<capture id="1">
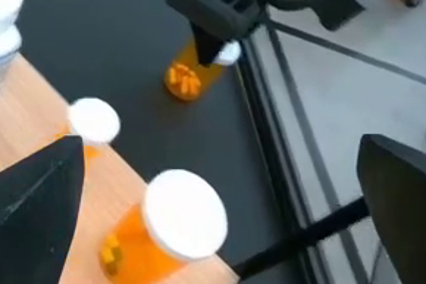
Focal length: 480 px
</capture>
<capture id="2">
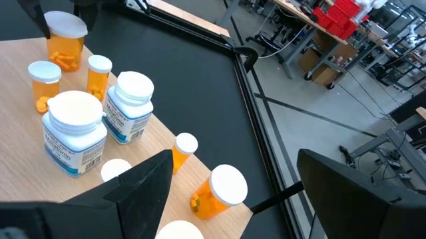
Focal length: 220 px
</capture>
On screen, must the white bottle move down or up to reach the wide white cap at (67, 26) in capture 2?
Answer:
Up.
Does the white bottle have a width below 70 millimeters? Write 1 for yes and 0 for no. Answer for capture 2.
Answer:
1
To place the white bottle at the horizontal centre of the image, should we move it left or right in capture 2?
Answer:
Right.
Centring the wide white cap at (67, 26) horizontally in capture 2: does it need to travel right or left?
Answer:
Right.
